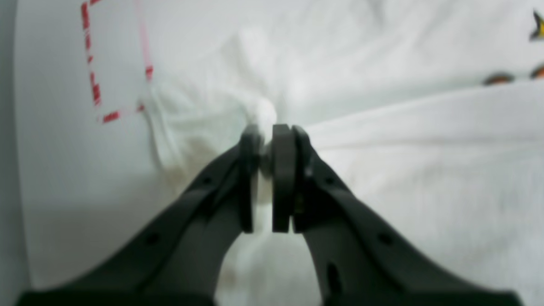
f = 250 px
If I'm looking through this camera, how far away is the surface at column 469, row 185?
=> The depth is 15.6 cm.
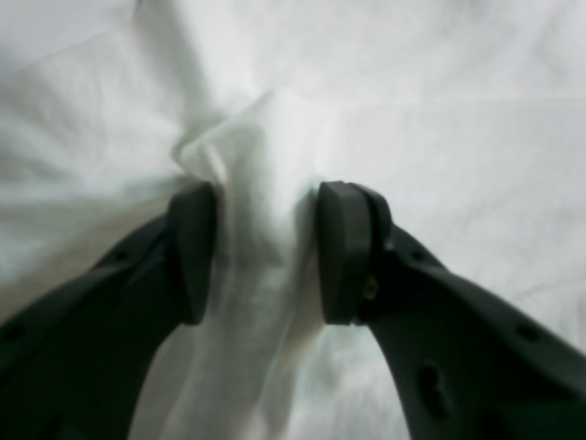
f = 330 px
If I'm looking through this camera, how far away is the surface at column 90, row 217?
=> The depth is 11.4 cm.
